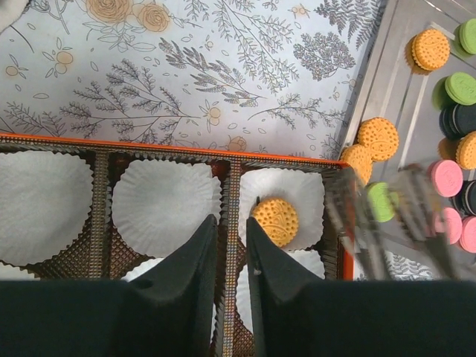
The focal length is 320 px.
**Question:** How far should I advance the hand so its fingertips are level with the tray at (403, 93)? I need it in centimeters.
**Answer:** Along the tool axis, the tray at (403, 93) sits beyond the tool tip by 24.1 centimeters.

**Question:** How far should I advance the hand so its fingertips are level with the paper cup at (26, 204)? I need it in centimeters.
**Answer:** Along the tool axis, the paper cup at (26, 204) sits beyond the tool tip by 7.0 centimeters.

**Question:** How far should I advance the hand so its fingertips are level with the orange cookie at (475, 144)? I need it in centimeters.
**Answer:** Along the tool axis, the orange cookie at (475, 144) sits beyond the tool tip by 19.7 centimeters.

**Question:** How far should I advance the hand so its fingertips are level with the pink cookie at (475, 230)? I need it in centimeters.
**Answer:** Along the tool axis, the pink cookie at (475, 230) sits beyond the tool tip by 12.4 centimeters.

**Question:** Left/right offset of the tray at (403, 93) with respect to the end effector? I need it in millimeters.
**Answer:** The left/right gap between the gripper fingers and the tray at (403, 93) measures 199 millimeters to the right.

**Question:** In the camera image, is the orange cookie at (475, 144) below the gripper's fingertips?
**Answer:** No.

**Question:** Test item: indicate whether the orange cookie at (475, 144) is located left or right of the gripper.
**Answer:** The side of the gripper that the orange cookie at (475, 144) is on is the right.

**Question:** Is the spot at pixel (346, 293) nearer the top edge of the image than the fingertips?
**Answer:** No.

